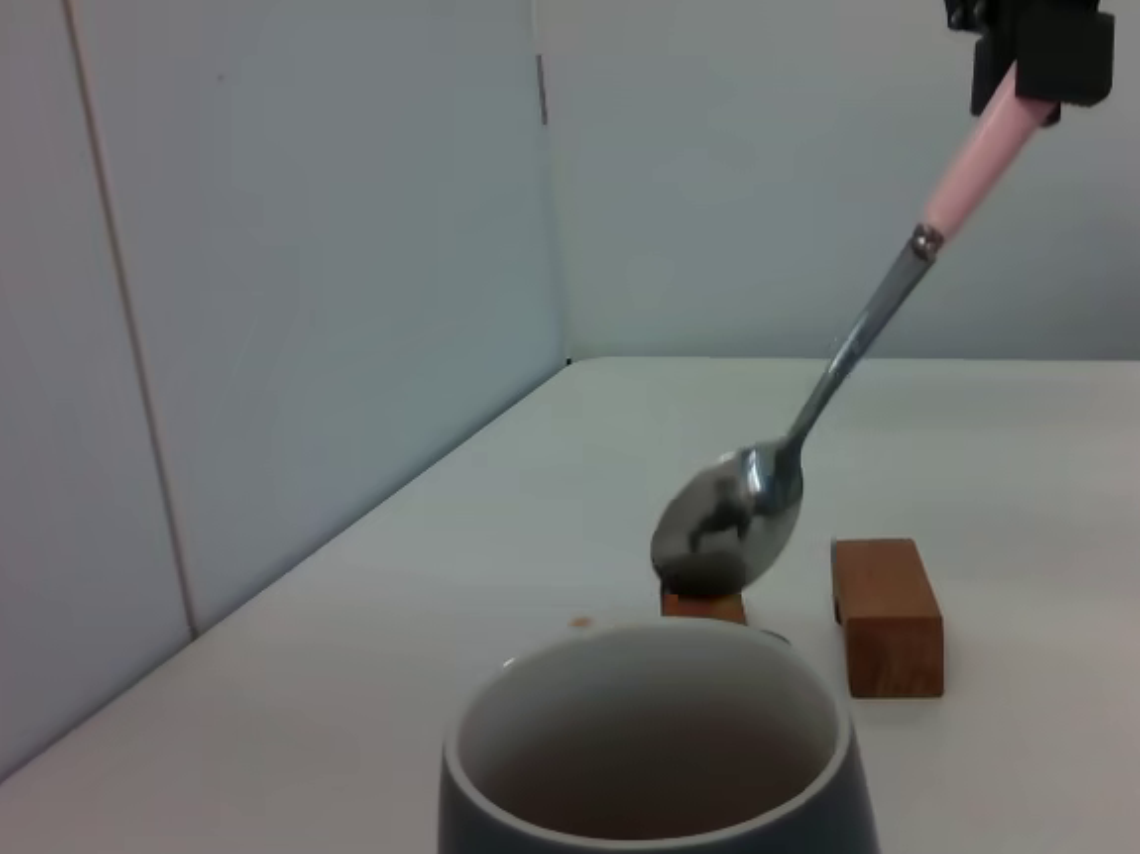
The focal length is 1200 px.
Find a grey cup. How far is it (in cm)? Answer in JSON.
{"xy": [683, 749], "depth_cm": 25.8}
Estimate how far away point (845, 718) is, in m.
0.225
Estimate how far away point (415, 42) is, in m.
0.624
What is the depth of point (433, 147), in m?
0.645
